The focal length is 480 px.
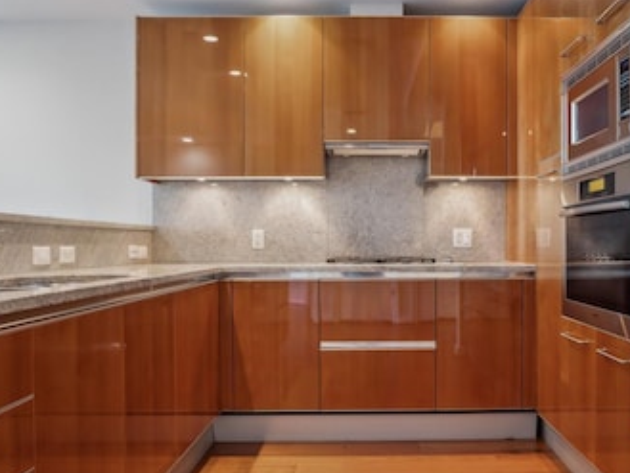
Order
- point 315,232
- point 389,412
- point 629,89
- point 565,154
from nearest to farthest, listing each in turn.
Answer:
point 629,89 < point 565,154 < point 389,412 < point 315,232

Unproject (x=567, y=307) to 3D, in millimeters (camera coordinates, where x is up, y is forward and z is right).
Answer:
(-315, 2009, 1123)

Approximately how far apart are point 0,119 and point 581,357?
3.79 m

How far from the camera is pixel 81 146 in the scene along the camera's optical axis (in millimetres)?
3449

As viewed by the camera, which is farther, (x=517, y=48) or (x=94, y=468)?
(x=517, y=48)

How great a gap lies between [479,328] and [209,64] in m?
2.11

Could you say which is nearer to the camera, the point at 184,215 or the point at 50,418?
the point at 50,418

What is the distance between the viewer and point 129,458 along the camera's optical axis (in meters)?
1.59

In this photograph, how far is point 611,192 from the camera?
160 centimetres

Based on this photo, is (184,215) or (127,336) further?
(184,215)

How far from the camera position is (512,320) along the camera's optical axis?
243 centimetres

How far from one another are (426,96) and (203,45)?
130 centimetres

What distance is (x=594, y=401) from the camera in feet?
5.75

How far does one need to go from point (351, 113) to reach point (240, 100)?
64cm

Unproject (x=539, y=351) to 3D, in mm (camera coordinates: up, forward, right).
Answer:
(-592, 2348, 1159)

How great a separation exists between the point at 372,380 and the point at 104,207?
2122mm

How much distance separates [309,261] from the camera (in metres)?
3.12

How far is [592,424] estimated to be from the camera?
5.78 ft

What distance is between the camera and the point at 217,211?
3.21 m

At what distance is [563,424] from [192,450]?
5.61 ft

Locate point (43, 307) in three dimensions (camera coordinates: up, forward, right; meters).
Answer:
(-0.17, 1.20, -0.62)

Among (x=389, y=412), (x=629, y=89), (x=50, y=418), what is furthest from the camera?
(x=389, y=412)

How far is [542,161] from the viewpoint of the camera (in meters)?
2.27
